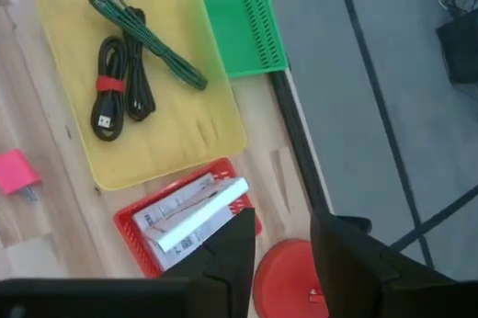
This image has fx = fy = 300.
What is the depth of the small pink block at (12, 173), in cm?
30.8
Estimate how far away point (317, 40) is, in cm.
169.5
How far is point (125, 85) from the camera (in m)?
0.38
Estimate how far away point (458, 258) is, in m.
2.17
